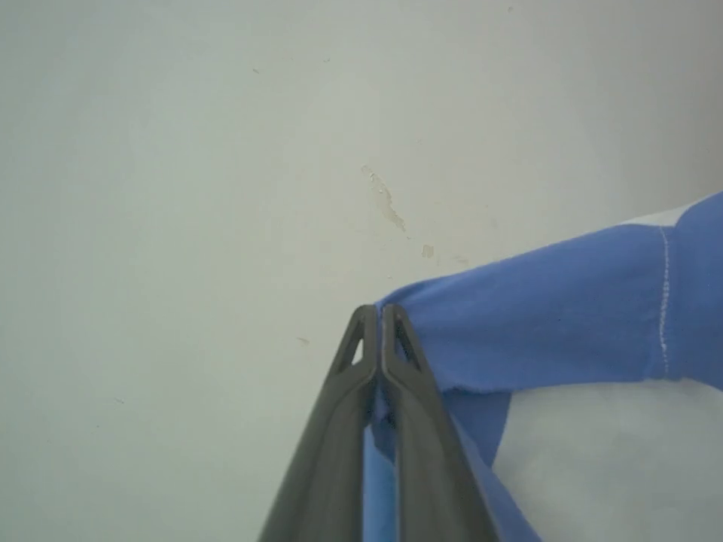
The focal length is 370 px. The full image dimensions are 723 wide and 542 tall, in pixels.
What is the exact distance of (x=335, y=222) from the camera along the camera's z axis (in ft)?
1.386

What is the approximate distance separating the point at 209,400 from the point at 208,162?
9.85 inches

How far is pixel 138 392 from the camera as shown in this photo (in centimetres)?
38.7

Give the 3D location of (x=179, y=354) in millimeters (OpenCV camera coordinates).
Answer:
(-185, 86, 394)

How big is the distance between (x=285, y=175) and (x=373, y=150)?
0.105 m

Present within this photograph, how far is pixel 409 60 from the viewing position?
44.3 centimetres

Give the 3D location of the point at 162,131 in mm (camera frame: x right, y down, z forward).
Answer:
(-212, -149, 404)

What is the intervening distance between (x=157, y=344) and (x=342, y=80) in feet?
1.155

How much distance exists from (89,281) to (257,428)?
0.224 metres

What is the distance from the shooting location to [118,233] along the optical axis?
39.1 centimetres

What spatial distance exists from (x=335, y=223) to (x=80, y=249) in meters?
0.256

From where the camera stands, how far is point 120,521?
39.1cm

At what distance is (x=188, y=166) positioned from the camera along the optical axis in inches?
15.89

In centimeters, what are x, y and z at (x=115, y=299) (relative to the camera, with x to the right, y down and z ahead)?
(-24.7, 2.9, 39.0)

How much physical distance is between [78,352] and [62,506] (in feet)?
0.524

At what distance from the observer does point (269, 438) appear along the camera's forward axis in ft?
1.318

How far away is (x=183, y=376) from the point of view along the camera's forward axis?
0.393 meters

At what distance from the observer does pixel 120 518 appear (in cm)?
39.1
